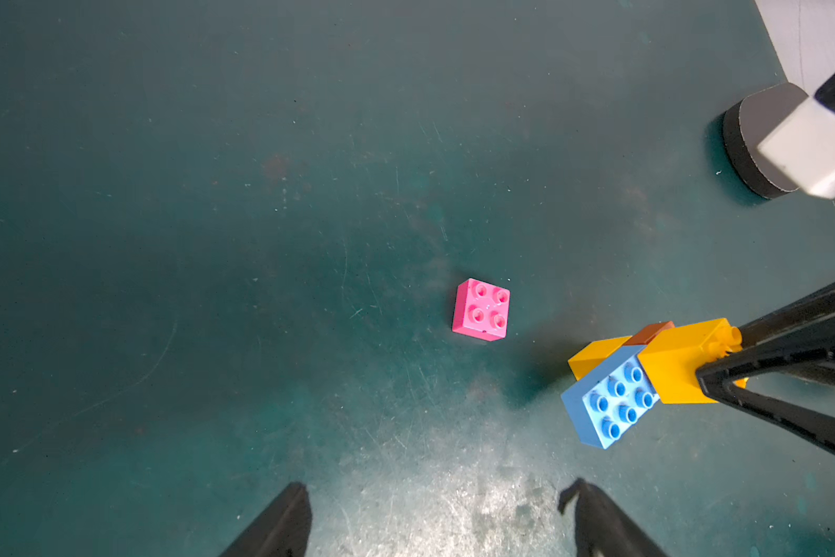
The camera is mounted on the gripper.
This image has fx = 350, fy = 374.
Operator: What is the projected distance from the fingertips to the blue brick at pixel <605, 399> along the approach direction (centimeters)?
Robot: 9
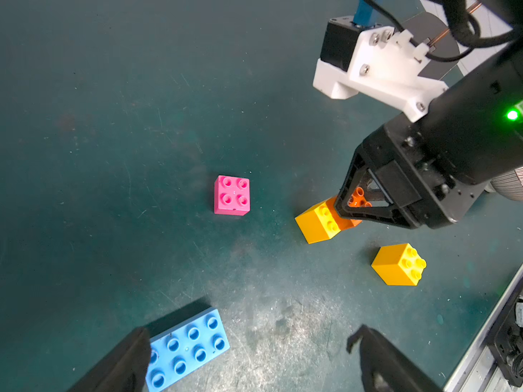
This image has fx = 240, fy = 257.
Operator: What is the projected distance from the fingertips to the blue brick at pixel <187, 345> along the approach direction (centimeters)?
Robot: 6
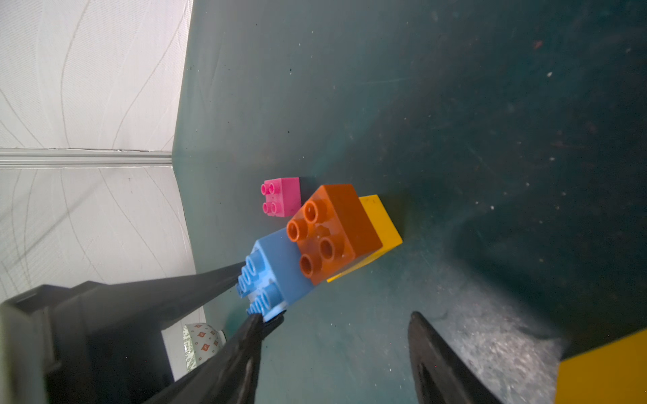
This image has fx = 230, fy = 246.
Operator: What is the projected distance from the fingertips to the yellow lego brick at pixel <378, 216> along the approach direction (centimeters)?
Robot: 5
